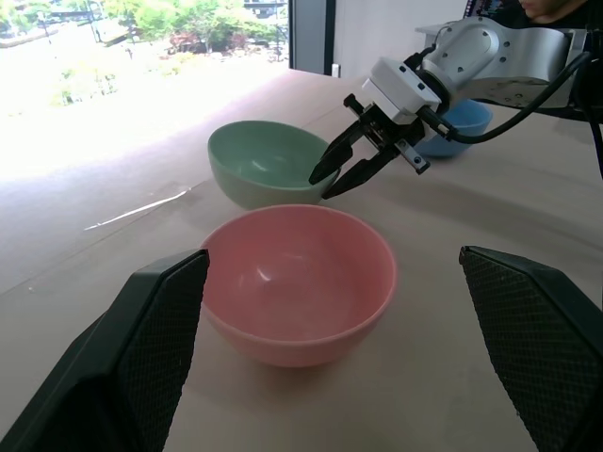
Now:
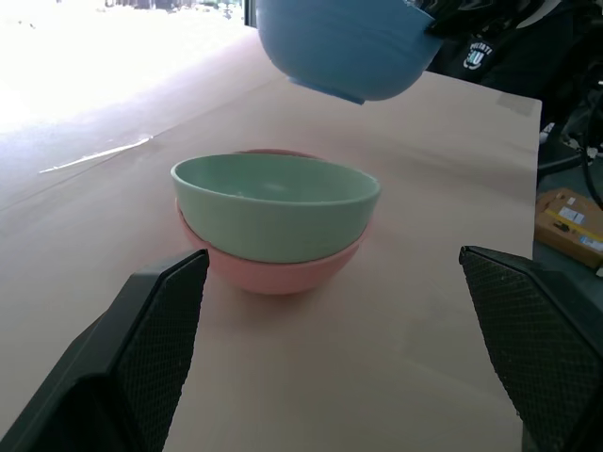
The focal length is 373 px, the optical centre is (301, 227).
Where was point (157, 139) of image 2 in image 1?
[195, 190]
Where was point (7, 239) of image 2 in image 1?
[48, 300]
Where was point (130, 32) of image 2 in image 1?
[179, 83]
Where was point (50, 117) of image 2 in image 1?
[100, 172]
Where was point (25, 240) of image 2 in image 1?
[65, 301]
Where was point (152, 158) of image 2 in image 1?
[188, 211]
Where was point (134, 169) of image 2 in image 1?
[170, 224]
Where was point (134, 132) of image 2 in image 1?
[174, 184]
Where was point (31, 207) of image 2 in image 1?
[73, 266]
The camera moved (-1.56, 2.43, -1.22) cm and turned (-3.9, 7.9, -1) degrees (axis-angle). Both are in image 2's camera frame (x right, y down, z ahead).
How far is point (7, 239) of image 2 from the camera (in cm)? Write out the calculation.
In image 1: (48, 300)
Lens distortion: too large to triangulate
Depth by eye ≈ 25.7 cm
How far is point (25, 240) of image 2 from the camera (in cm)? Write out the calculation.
In image 1: (65, 301)
Lens distortion: small
With the camera's turn undone = (65, 301) rotated by (3.9, -7.9, 1) degrees = (-12, 276)
Parallax in x = -12 − 25 = -37 px
Pixels from centre = -12 − 301 = -313 px
Depth = (focal length × move right − pixels from centre × move ahead) ÷ parallax = (373 × (-1.56) − (-313) × (-1.22)) ÷ (-37) = (-581.88 − 381.86) ÷ (-37) = -963.74 ÷ (-37) = 26.0 cm
